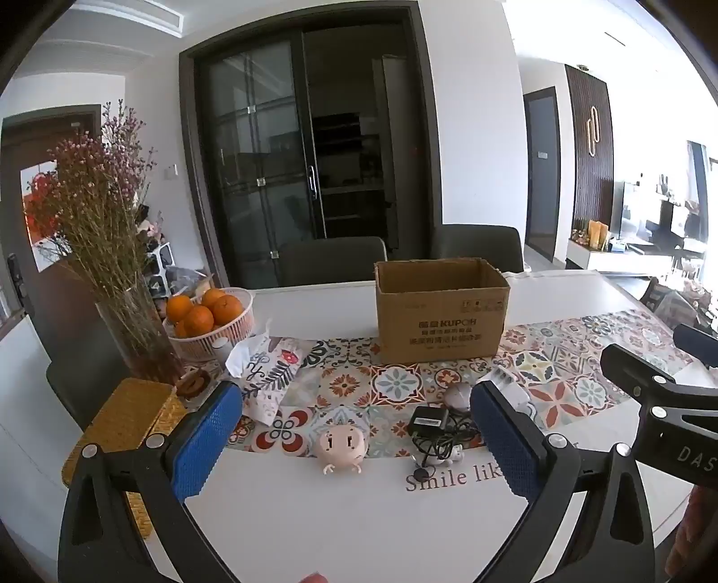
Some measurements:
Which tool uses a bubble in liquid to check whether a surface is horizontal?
A spirit level
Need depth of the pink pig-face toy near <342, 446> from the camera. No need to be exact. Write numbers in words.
Thirteen inches.
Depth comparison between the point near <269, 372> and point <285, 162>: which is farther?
Point <285, 162>.
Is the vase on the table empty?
No, it holds tall stems with small pinkish flowers.
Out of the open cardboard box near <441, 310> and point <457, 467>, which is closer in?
Point <457, 467>.
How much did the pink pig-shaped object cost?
The photo can't tell us what it cost.
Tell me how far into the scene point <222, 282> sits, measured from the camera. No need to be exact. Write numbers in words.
Seventy-two inches.
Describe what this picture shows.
Robot grippers with blue pads reach over a white dining table holding a cardboard box, a basket of oranges, a vase of dried flowers, a pink pig-shaped object and some black cables on a patterned runner.
